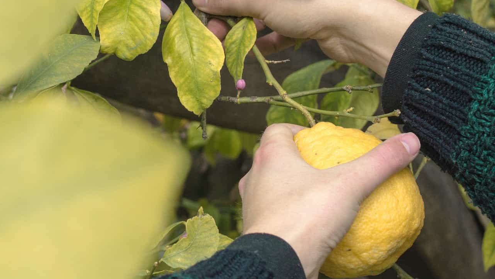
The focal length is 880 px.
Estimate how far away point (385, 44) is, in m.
0.709
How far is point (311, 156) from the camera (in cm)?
60.4
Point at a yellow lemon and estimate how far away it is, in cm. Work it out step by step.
Pixel: (375, 212)
Endpoints: (329, 123), (390, 266)
Size in pixels = √((390 - 329)² + (266 - 123)²) = 155 px
Real size ≈ 10.3 cm
Depth = focal length × real size / size in pixels = 880 × 10.3 / 155 = 58.5 cm
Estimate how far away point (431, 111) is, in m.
0.667
